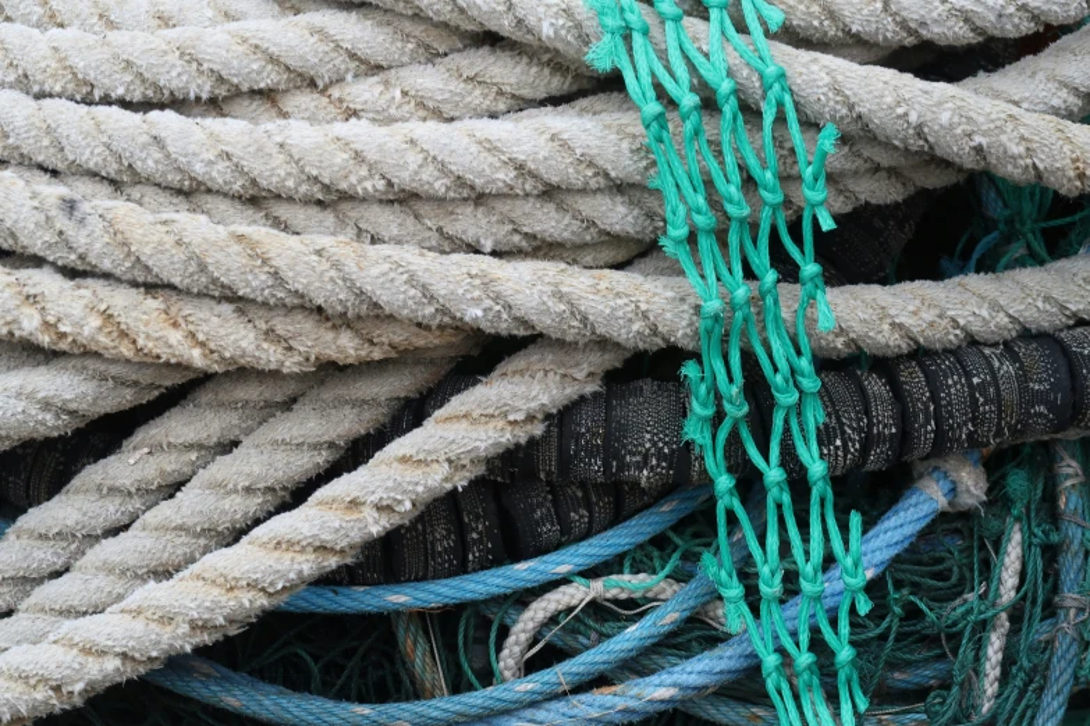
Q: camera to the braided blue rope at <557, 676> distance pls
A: Its depth is about 1.011 meters.
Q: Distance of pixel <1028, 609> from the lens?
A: About 1.033 meters from the camera.
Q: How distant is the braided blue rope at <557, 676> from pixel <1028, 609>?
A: They're about 0.323 meters apart.
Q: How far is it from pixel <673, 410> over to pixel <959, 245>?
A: About 0.272 meters apart.
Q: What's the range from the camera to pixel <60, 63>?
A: Approximately 1.014 meters.
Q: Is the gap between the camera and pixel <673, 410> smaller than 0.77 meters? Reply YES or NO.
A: NO
